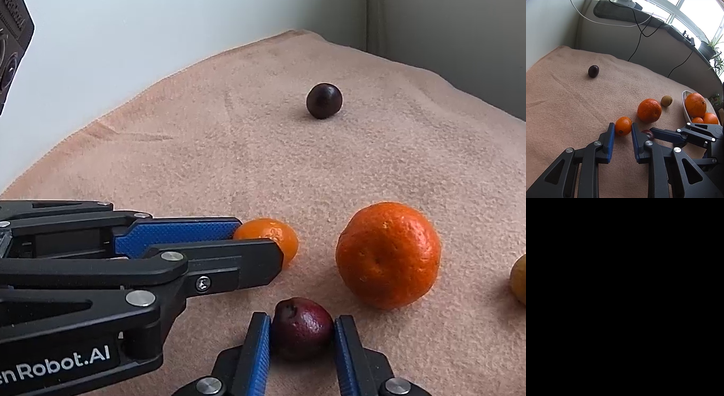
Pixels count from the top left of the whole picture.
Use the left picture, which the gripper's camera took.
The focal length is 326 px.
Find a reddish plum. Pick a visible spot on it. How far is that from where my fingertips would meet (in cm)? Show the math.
Where the fingertips would meet: pixel (301, 331), depth ≈ 12.9 cm
Reddish plum: pixel (302, 335), depth ≈ 11.2 cm
Forward = object depth - fingertip depth = 11.2 - 12.9 = -1.7 cm
Right of the fingertips ≈ 0.0 cm
Down from the fingertips ≈ -0.4 cm
Straight-line distance = √(forward² + right² + down²) = √((-1.7)² + 0.0² + (-0.4)²) = 1.7 cm
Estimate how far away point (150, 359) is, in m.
0.07
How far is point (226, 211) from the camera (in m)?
0.17
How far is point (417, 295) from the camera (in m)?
0.11
